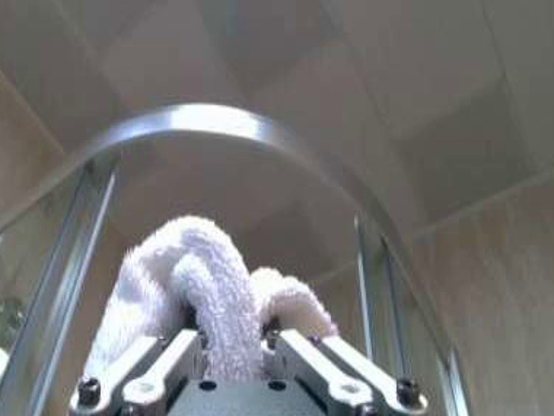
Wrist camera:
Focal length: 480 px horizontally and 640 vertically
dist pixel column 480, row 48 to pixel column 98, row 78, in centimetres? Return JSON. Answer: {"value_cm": 102.7}
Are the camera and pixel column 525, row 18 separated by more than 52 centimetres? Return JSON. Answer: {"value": true}
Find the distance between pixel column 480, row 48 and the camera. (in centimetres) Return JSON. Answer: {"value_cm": 124.3}
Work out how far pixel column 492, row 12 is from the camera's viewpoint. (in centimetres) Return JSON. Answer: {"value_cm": 119.5}
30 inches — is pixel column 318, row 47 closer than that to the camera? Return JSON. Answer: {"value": false}
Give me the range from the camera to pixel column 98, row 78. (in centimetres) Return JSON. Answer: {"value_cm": 133.2}
